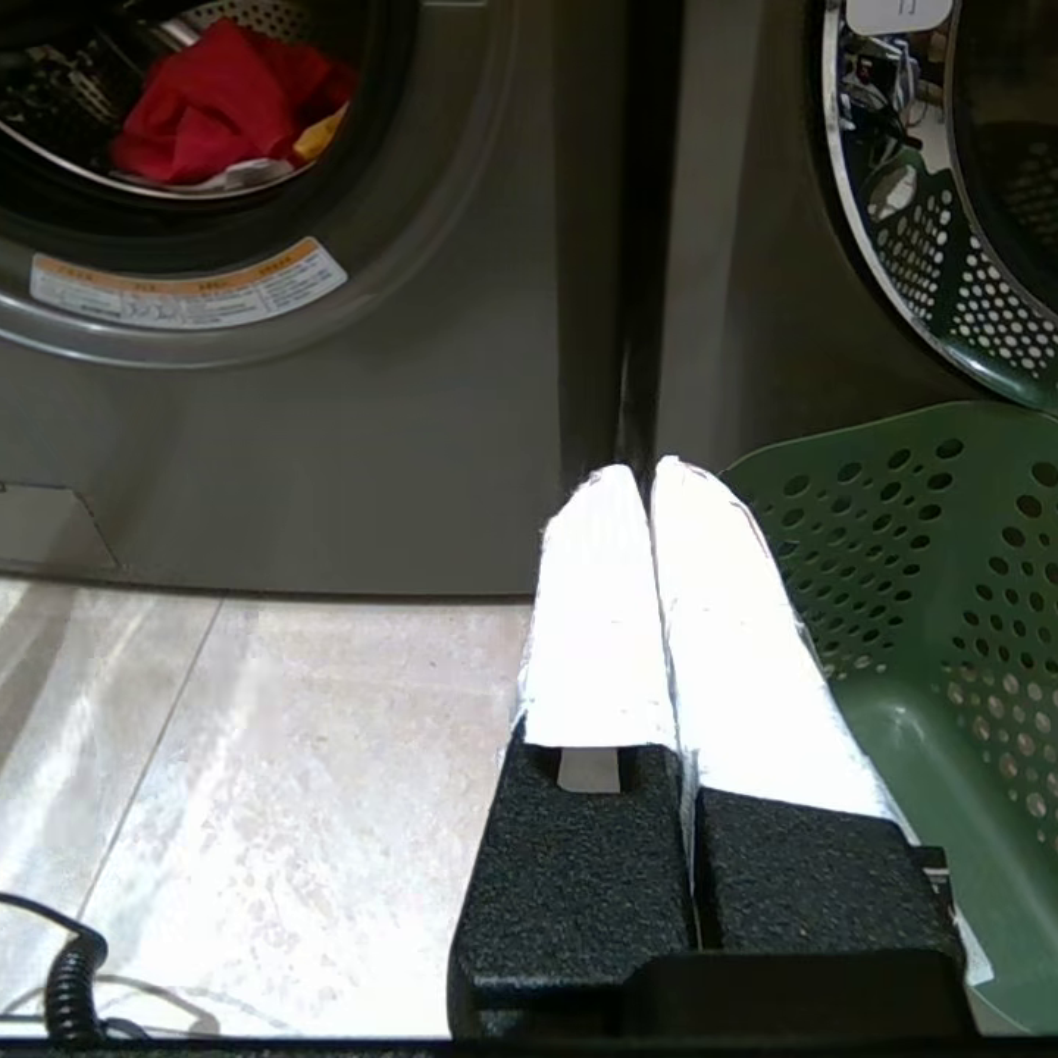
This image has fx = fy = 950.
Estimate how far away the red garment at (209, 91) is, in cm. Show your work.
Real size ≈ 10.3 cm
Endpoints: (174, 54), (272, 158)
Size in pixels = √((272 - 174)² + (158 - 54)²) = 143 px
Distance = focal length × real size / size in pixels = 950 × 10.3 / 143 = 68.4 cm
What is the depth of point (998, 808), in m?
0.75
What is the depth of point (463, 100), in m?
0.58
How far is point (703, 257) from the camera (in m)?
0.60
